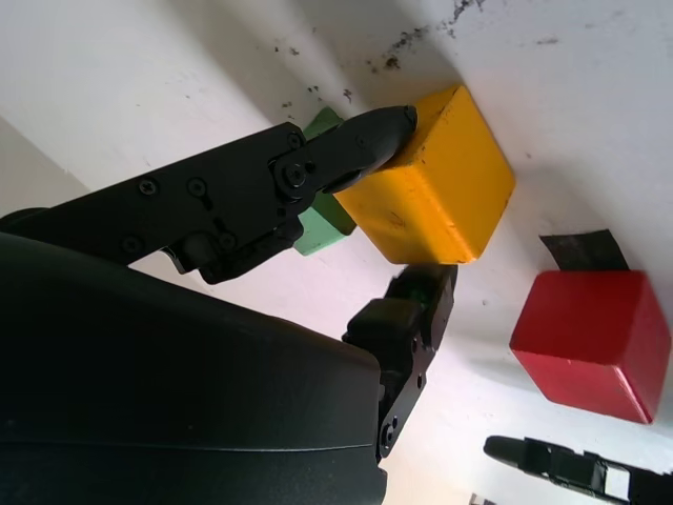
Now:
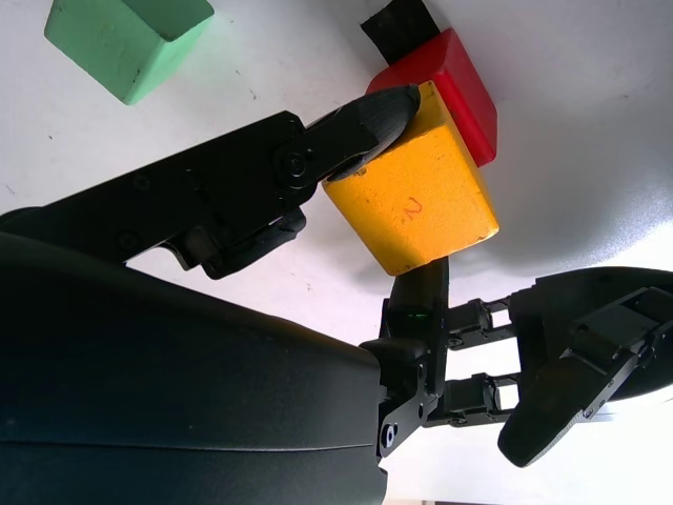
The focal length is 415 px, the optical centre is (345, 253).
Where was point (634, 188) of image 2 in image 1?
out of view
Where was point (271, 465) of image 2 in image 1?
on the gripper
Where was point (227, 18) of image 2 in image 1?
hidden
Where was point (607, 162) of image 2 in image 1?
out of view
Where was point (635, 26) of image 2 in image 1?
out of view
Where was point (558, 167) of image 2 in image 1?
out of view
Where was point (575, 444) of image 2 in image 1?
out of view
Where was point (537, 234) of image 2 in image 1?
out of view
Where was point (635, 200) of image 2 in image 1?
out of view
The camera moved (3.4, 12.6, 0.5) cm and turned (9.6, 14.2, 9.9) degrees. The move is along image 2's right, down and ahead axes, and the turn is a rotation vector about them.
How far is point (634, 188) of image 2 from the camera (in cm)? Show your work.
In image 1: out of view, so can't triangulate
Depth by eye ≈ 23.0 cm
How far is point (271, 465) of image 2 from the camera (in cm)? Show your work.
In image 1: it moves with the camera, so can't triangulate
Depth by eye ≈ 6.8 cm
